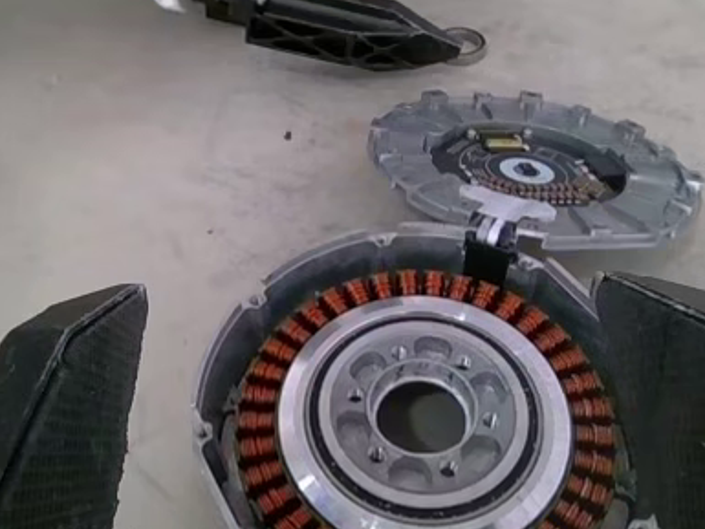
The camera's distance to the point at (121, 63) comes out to 26 cm.
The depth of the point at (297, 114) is 24 cm.
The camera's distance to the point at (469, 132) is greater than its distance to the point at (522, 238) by 5 cm.
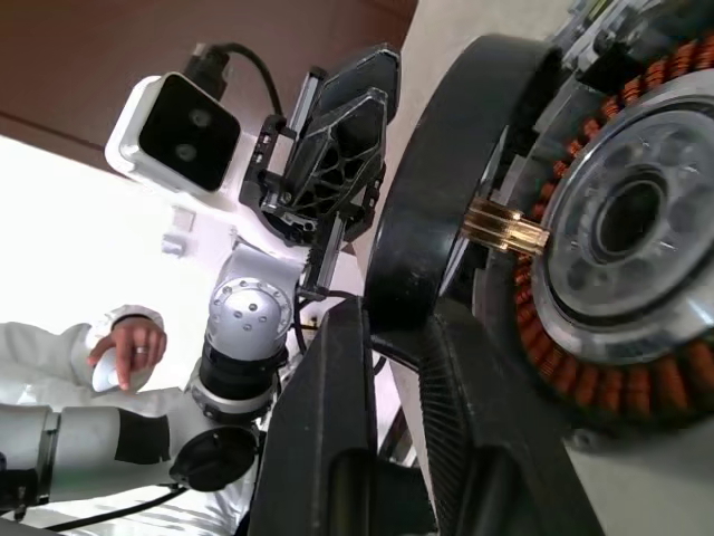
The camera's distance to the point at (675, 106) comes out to 10 cm.
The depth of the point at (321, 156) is 14 cm.
